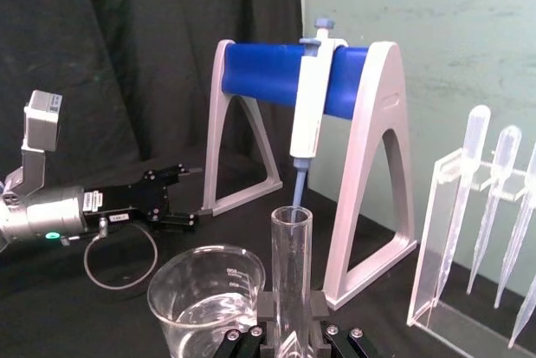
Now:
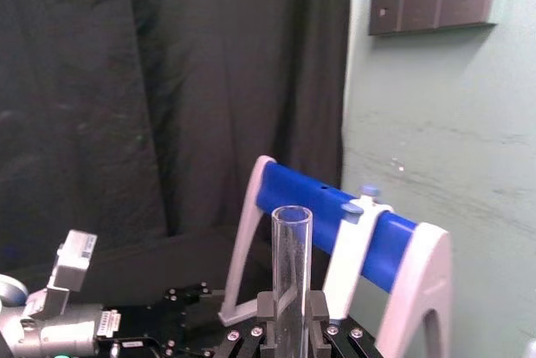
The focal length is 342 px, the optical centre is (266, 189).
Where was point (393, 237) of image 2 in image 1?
[349, 67]
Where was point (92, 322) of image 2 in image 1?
[75, 199]
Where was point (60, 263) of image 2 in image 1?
[29, 117]
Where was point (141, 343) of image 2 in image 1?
[127, 216]
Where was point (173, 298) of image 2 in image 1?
[152, 177]
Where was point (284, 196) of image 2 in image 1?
[247, 70]
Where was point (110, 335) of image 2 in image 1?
[95, 210]
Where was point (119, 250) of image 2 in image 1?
[94, 177]
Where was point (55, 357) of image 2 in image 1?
[46, 235]
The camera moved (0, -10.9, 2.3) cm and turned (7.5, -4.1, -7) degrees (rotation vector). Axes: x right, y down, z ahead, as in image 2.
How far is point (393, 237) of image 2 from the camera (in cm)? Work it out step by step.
In image 1: (349, 67)
Lens distortion: small
With the camera's turn undone = (349, 67) rotated by (-7.5, 4.1, 7) degrees = (383, 126)
Disparity in y = 126 - 237 = -111 px
Pixels from centre = 126 - 189 = -63 px
Depth = (focal length · move down - pixels from centre · move ahead) / disparity = (342 · (-10.9) - (-63) · 2.3) / (-111) = (-3727.8 - (-144.9)) / (-111) = -3582.9 / (-111) = 32.3 cm
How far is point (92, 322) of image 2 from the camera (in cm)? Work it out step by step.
In image 1: (75, 199)
Lens distortion: small
With the camera's turn undone = (75, 199) rotated by (-7.5, 4.1, 7) degrees = (102, 222)
Disparity in y = 222 - 322 = -100 px
Pixels from centre = 222 - 189 = 33 px
Depth = (focal length · move down - pixels from centre · move ahead) / disparity = (342 · (-10.9) - 33 · 2.3) / (-100) = (-3727.8 - 75.9) / (-100) = -3803.7 / (-100) = 38.0 cm
